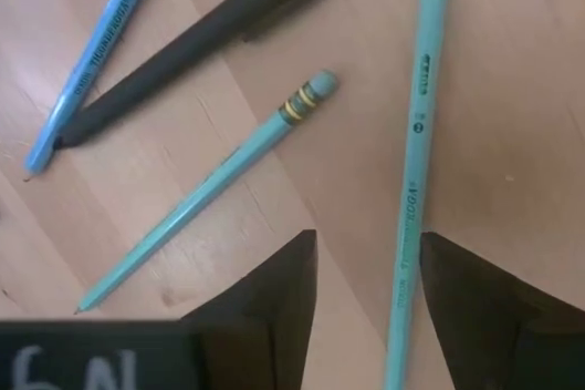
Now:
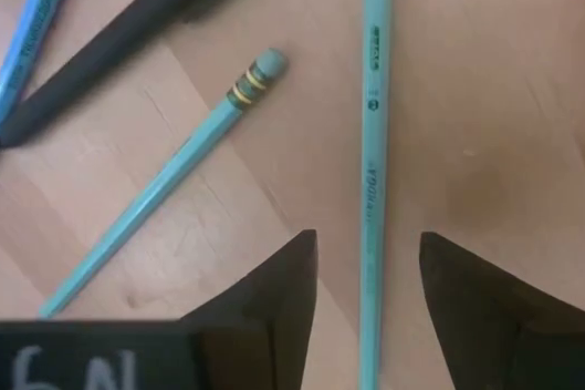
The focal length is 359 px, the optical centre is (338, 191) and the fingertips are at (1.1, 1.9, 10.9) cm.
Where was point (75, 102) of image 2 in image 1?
[133, 109]
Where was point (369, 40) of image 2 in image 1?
[420, 67]
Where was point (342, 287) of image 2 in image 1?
[372, 297]
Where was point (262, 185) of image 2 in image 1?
[303, 196]
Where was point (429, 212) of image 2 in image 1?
[462, 224]
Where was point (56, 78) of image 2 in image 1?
[118, 87]
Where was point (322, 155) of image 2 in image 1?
[364, 171]
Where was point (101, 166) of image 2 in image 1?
[151, 170]
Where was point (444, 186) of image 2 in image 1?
[481, 206]
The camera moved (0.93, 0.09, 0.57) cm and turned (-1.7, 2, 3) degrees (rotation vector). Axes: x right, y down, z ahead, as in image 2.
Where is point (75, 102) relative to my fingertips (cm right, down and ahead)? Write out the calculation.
In image 1: (133, 109)
Lens distortion: small
With the camera's turn undone = (133, 109) rotated by (1.7, -2, -3) degrees = (110, 107)
Shift in x = 110 − 75 = 35 px
Pixels from centre = 110 − 338 = -228 px
Depth = (focal length × move right − pixels from centre × move ahead) / shift = (359 × 0.93 − (-228) × 0.57) / 35 = (333.87 − (-129.96)) / 35 = 463.83 / 35 = 13.3 cm
Right of the camera ≈ -9.9 cm
Down from the camera ≈ -3.3 cm
From the fingertips = (right, down, depth) − fingertips = (-9.9, -3.3, 13.3) − (1.1, 1.9, 10.9) = (-11.0, -5.2, 2.4) cm
Between the fingers? no
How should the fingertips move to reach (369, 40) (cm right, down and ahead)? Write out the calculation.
In image 1: (420, 67)
Lens distortion: small
With the camera's turn undone = (420, 67) rotated by (1.7, -2, -3) degrees = (401, 52)
Shift in x = 401 − 369 = 32 px
Pixels from centre = 401 − 338 = 63 px
Depth = (focal length × move right − pixels from centre × move ahead) / shift = (359 × 0.93 − 63 × 0.57) / 32 = (333.87 − 35.91) / 32 = 297.96 / 32 = 9.3 cm
Right of the camera = (x − centre x) × depth / focal length = (369 − 338) × 9.3 / 359 = 0.8 cm
Down from the camera = (y − centre y) × depth / focal length = (40 − 191) × 9.3 / 359 = -3.9 cm
From the fingertips = (right, down, depth) − fingertips = (0.8, -3.9, 9.3) − (1.1, 1.9, 10.9) = (-0.3, -5.8, -1.6) cm
Between the fingers? no
